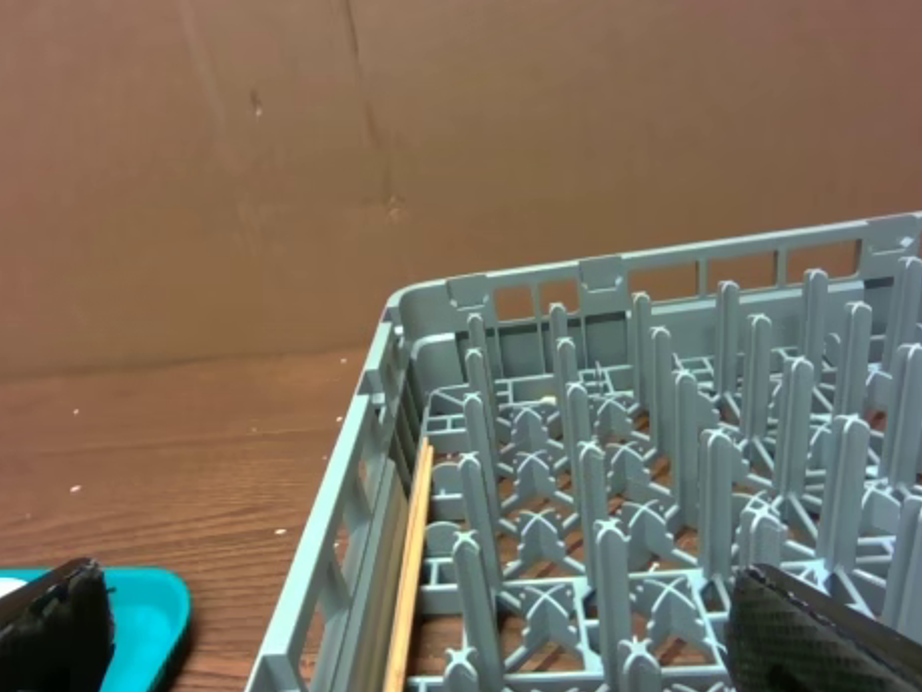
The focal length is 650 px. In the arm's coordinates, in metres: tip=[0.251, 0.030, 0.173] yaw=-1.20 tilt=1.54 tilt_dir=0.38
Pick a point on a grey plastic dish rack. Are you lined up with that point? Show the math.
Grey plastic dish rack: pixel (870, 534)
Spot straight below the gripper: below the picture
Error right in the picture ≈ 0.189 m
Error up in the picture ≈ 0.175 m
Picture right, in the arm's axes = (cos(yaw), sin(yaw)) = (cos(-1.20), sin(-1.20)) = (0.362, -0.932)
Picture up, in the arm's axes = (-sin(yaw), cos(yaw)) = (0.932, 0.362)
Move = error right × picture right + error up × picture up = 0.189 × (0.362, -0.932) + 0.175 × (0.932, 0.362) = (0.232, -0.113) m
Target = tip + move = (0.251, 0.030) + (0.232, -0.113) = (0.483, -0.083) m
Distance to move = √(0.232² + (-0.113)²) = 0.258 m
Lined up (within 0.02 m)? 0.258 ≥ 0.02, so no
